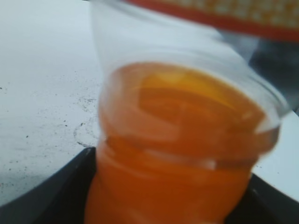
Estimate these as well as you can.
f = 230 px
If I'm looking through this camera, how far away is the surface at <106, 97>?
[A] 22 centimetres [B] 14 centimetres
A
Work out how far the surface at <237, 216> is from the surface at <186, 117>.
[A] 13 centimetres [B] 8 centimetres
A
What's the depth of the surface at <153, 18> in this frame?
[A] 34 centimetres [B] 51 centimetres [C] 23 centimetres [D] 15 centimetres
A
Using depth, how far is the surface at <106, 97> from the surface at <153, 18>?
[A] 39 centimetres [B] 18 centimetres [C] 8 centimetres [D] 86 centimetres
B
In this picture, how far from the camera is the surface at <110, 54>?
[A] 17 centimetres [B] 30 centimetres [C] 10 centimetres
B
